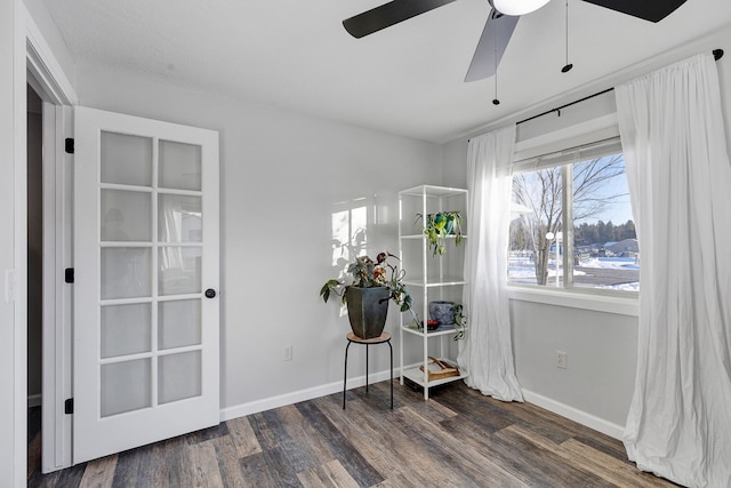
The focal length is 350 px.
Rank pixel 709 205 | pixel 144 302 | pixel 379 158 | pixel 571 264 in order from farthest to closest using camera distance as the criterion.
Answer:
pixel 379 158 → pixel 571 264 → pixel 144 302 → pixel 709 205

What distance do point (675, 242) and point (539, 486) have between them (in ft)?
4.93

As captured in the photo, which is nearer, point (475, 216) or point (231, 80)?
point (231, 80)

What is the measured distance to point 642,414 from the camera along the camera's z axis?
2.00m

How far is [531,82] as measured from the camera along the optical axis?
228 centimetres

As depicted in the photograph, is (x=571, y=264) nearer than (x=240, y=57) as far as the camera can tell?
No

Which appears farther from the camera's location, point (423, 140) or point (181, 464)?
point (423, 140)

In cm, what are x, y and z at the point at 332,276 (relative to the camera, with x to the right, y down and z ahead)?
(-28, 27, 295)

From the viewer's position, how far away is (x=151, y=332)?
7.13 feet

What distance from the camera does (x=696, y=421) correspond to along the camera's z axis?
6.00 ft

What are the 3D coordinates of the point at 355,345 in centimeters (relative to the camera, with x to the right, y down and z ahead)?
(-9, 90, 308)

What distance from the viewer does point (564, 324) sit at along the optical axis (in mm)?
2531

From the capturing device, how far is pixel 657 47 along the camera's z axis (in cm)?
188

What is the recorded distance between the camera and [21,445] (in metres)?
1.30

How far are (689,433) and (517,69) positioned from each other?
7.28ft

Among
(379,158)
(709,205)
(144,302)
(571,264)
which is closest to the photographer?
(709,205)

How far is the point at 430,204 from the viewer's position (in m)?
3.53

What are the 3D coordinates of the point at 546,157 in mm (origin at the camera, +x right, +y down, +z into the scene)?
(1392, -667, 2682)

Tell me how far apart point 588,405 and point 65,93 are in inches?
146

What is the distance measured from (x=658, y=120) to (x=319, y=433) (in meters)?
2.81

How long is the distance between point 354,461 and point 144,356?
1421 mm

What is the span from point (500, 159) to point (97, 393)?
3.20 meters

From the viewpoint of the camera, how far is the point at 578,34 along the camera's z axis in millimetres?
1775
